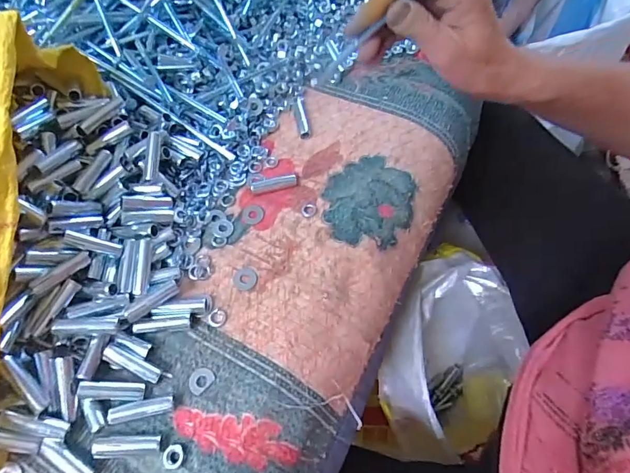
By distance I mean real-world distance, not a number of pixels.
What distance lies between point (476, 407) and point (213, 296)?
458 millimetres

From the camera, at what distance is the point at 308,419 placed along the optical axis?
1.039ft

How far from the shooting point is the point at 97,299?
0.299m

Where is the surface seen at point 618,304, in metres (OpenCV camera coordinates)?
(0.198, 0.043, 0.304)

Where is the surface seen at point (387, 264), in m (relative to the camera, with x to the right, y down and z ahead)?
(0.060, 0.023, 0.369)

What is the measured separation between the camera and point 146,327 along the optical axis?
1.016ft

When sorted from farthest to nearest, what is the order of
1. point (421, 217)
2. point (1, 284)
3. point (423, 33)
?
point (421, 217) → point (423, 33) → point (1, 284)

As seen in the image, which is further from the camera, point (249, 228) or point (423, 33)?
point (249, 228)

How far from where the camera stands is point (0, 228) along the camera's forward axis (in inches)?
9.69

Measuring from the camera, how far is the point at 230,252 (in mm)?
355

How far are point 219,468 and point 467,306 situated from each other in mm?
562

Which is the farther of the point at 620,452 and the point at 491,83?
the point at 491,83

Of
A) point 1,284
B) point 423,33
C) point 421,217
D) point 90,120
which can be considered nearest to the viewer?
point 1,284

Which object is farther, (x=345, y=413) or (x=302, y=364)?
(x=345, y=413)

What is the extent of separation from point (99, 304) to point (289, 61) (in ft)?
1.008

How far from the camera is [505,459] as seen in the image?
0.348 m

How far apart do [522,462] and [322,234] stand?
219 mm

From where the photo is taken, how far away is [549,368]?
0.362 m

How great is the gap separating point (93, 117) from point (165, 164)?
0.234ft

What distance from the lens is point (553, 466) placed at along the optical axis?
0.316m

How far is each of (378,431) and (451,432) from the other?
15.0 centimetres

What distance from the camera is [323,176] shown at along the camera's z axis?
394mm

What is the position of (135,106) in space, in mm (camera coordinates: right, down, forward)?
(-172, -124, 375)
